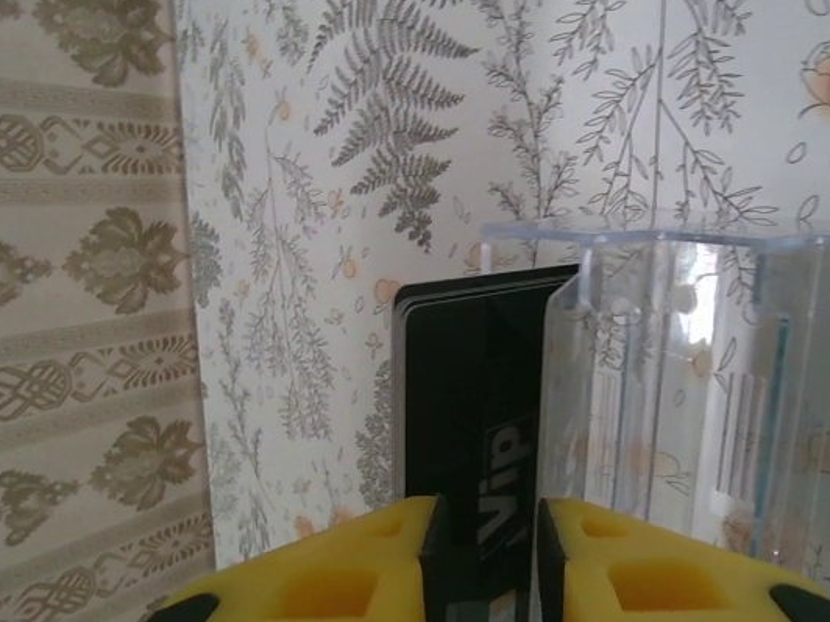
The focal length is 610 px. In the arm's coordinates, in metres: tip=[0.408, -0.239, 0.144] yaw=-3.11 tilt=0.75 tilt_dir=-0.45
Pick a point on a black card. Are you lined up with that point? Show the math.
Black card: at (476, 381)
Spot straight below the gripper: (743, 368)
Offset right in the image ≈ -0.018 m
Offset up in the image ≈ 0.017 m (measured parallel to the ground, though from here the point appears below the landing spot)
Image right, in the arm's axes = (cos(yaw), sin(yaw)) = (cos(-3.11), sin(-3.11)) = (-1.000, -0.032)
Image up, in the arm's axes = (-sin(yaw), cos(yaw)) = (0.032, -1.000)
Move = offset right × image right + offset up × image up = -0.018 × (-1.000, -0.032) + 0.017 × (0.032, -1.000) = (0.019, -0.016) m
Goal = tip + move = (0.408, -0.239) + (0.019, -0.016) = (0.427, -0.255) m
Distance to move = √(0.019² + (-0.016)²) = 0.025 m
Lined up (within 0.02 m)? 0.025 ≥ 0.02, so no
